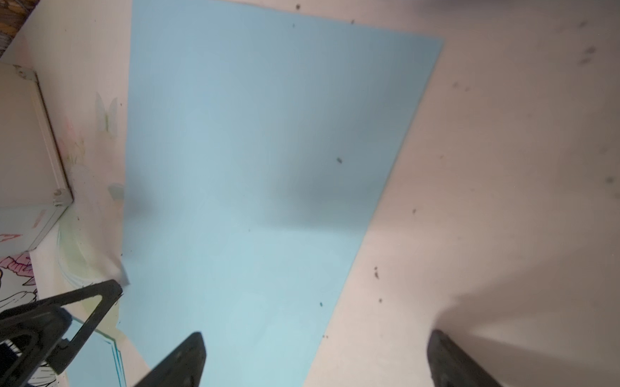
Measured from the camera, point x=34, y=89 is 31.0cm away.
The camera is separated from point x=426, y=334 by 10.3cm.
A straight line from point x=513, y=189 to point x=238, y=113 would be 13.7cm long.
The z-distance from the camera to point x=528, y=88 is 7.7cm.
